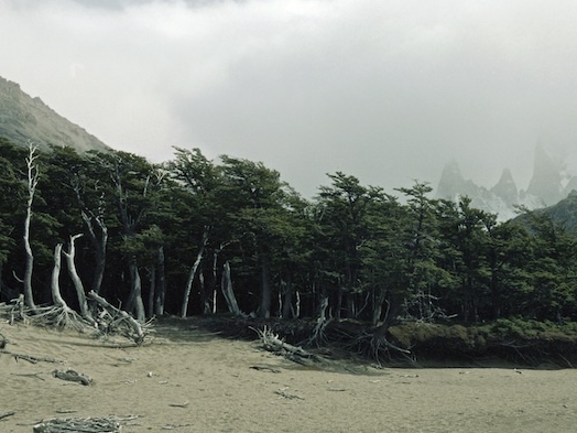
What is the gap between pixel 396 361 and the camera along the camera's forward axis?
30574mm

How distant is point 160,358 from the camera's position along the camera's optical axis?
24.8 m

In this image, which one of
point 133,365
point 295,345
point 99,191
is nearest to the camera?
point 133,365

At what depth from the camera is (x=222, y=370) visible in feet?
76.3

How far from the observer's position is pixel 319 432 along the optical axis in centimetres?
1358

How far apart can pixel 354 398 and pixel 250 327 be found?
46.9 ft

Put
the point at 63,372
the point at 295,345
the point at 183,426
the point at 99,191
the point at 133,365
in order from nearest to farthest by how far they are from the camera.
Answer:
1. the point at 183,426
2. the point at 63,372
3. the point at 133,365
4. the point at 295,345
5. the point at 99,191

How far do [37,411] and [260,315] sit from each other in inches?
861

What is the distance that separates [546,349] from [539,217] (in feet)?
56.6

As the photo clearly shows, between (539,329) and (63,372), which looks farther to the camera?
(539,329)

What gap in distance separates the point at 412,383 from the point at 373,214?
45.3 ft

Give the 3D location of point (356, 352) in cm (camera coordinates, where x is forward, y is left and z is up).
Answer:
(3128, -378, -727)

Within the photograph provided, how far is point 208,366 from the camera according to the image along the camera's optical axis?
2412cm

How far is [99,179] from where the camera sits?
129 ft

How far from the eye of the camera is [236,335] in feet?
109

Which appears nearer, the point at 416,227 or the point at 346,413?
the point at 346,413

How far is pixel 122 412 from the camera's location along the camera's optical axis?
1541 cm

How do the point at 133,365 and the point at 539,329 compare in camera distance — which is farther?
the point at 539,329

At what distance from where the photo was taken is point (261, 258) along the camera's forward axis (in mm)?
36467

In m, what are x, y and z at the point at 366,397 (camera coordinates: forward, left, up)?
(19.62, -2.70, -6.11)

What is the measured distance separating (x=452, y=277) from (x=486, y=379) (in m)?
8.97

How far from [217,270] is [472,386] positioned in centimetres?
3327

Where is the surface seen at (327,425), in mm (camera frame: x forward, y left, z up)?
(14427, -1041, -5121)
